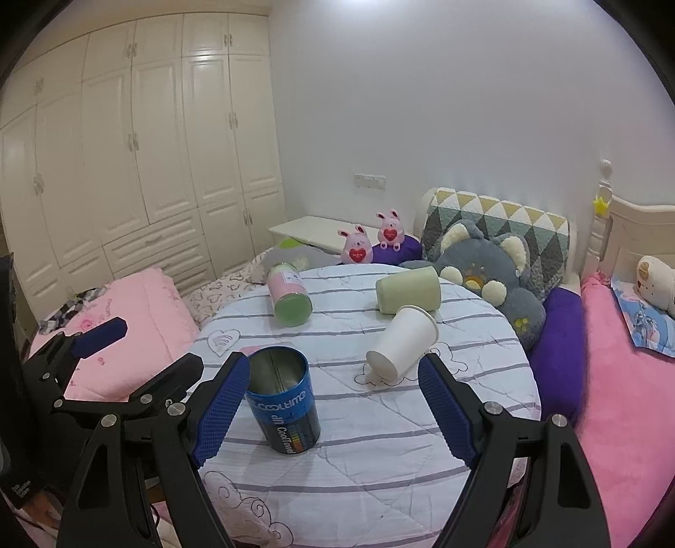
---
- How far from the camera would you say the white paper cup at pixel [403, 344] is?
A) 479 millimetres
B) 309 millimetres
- B) 309 millimetres
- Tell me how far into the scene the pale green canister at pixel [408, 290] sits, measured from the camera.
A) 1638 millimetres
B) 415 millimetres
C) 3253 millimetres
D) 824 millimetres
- B) 415 millimetres
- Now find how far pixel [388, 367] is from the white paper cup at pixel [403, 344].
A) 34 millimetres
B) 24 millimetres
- A) 34 millimetres
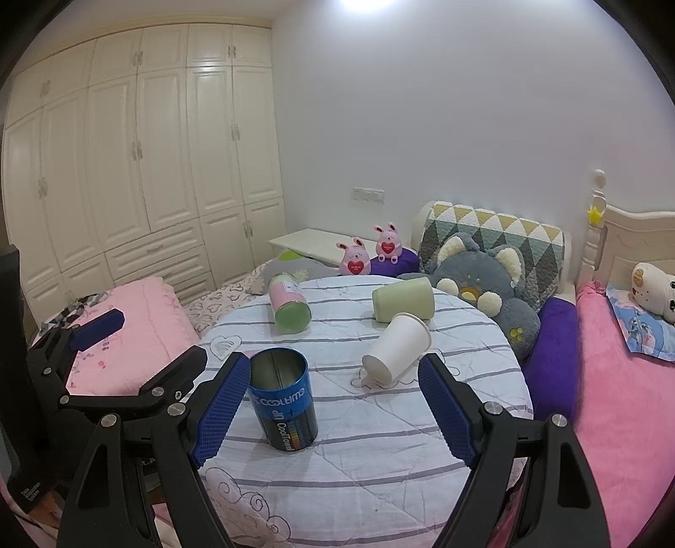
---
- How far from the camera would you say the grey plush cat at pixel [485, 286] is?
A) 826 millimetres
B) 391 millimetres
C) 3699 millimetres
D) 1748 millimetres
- A) 826 millimetres
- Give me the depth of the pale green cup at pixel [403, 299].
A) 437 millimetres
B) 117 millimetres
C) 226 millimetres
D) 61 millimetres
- A) 437 millimetres
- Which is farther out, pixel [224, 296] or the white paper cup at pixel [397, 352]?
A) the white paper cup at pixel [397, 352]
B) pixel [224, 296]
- B) pixel [224, 296]
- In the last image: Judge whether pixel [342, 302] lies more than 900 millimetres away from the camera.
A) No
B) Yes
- A) No
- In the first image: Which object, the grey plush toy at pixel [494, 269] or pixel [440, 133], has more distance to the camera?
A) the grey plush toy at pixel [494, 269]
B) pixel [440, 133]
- B) pixel [440, 133]
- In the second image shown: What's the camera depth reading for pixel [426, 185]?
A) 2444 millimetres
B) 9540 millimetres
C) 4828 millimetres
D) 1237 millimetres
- D) 1237 millimetres
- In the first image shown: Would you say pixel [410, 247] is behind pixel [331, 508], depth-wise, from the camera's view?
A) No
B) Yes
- B) Yes
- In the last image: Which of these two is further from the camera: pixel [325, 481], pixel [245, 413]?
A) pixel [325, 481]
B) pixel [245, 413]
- B) pixel [245, 413]
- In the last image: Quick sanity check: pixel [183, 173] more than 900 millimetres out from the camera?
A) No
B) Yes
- B) Yes
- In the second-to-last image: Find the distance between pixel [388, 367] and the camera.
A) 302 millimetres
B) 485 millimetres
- A) 302 millimetres
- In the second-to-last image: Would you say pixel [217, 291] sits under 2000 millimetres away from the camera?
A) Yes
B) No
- A) Yes
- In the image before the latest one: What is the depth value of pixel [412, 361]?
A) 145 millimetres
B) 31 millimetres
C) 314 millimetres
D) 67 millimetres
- C) 314 millimetres
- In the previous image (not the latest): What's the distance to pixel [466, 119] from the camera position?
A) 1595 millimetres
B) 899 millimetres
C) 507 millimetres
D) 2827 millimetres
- B) 899 millimetres
